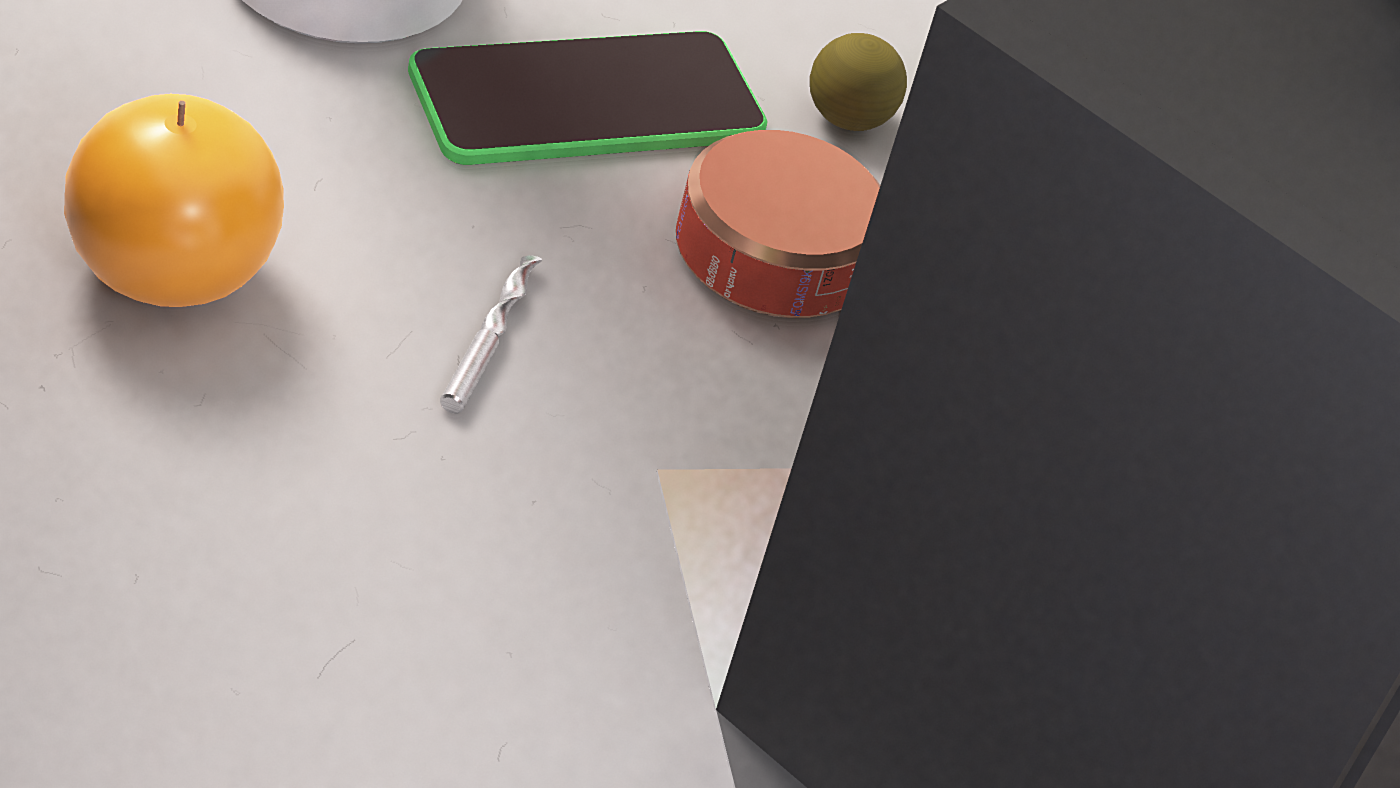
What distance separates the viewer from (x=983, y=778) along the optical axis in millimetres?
857

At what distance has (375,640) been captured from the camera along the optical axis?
36.80 inches

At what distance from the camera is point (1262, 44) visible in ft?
2.45

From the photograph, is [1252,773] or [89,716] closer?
[1252,773]

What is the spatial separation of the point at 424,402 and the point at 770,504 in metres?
0.14

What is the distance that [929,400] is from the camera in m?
0.80

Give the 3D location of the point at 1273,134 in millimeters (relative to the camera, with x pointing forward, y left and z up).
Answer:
(718, -153, 69)

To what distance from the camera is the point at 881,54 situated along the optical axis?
3.823 ft

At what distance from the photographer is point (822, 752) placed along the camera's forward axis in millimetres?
909

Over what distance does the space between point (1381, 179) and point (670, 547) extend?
357 millimetres

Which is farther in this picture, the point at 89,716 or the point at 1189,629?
the point at 89,716

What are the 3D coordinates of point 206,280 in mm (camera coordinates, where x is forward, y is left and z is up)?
(997, 183, 42)

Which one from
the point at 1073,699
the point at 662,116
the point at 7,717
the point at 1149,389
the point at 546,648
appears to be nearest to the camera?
the point at 1149,389

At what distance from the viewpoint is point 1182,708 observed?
782 millimetres

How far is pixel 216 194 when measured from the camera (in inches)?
38.76

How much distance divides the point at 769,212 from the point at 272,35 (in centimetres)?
23.9

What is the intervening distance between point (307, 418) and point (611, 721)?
17.2 cm
